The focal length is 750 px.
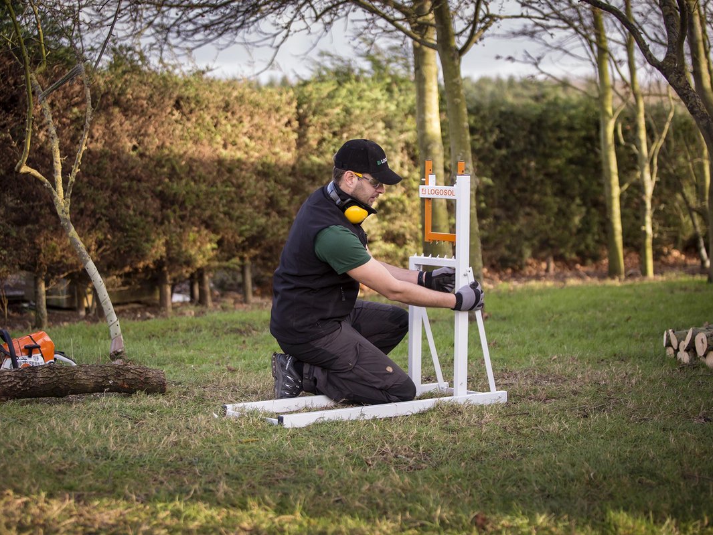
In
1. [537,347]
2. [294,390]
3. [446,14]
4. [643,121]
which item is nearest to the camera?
[294,390]

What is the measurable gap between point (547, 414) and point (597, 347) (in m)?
2.76

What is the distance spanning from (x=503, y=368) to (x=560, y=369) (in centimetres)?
47

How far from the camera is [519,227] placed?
1486cm

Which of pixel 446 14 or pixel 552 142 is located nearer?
pixel 446 14

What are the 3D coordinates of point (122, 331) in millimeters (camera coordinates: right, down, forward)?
(-2640, 717, 8430)

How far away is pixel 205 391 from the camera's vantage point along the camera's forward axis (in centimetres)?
542

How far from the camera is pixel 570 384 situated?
220 inches

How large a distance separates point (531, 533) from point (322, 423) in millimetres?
1804

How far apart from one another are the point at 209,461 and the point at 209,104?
7.38 meters

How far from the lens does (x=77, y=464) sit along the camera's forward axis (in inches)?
138

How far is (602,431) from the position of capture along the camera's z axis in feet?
14.0

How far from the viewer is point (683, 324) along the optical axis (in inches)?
321

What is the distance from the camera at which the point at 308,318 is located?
482 cm

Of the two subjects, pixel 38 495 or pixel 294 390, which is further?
pixel 294 390

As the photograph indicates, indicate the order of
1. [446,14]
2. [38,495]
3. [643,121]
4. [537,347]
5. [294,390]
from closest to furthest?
[38,495] < [294,390] < [537,347] < [446,14] < [643,121]

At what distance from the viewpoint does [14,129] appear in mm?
7891

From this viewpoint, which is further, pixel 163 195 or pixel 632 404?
pixel 163 195

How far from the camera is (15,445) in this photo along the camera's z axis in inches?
148

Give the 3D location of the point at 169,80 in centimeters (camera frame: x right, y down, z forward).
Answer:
(-243, -243, 969)

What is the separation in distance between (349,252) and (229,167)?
619cm

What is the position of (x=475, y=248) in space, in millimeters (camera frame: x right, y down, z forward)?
(1469, -231, 9276)

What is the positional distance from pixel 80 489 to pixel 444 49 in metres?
6.89
